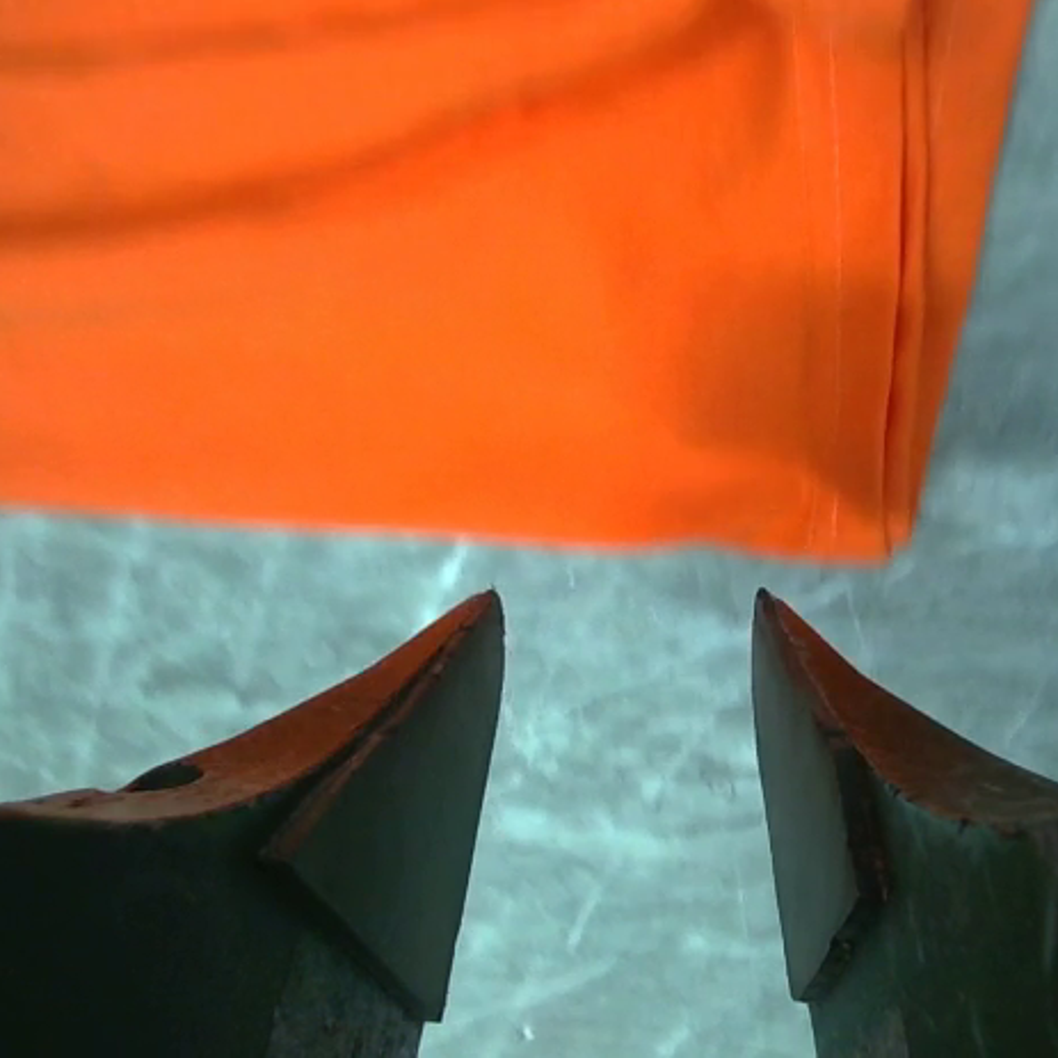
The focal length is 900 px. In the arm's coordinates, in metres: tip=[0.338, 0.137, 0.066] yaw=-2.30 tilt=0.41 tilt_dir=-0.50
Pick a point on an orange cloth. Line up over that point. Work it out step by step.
Orange cloth: at (583, 252)
Going straight down, the gripper lands at: (657, 480)
Error right in the image ≈ -0.014 m
Error up in the image ≈ 0.049 m
Image right, in the arm's axes = (cos(yaw), sin(yaw)) = (cos(-2.30), sin(-2.30)) = (-0.666, -0.746)
Image up, in the arm's axes = (-sin(yaw), cos(yaw)) = (0.746, -0.666)
Move = error right × image right + error up × image up = -0.014 × (-0.666, -0.746) + 0.049 × (0.746, -0.666) = (0.046, -0.022) m
Target = tip + move = (0.338, 0.137) + (0.046, -0.022) = (0.384, 0.115) m
Distance to move = √(0.046² + (-0.022)²) = 0.051 m
Lined up already (within 0.02 m)? 0.051 ≥ 0.02, so no
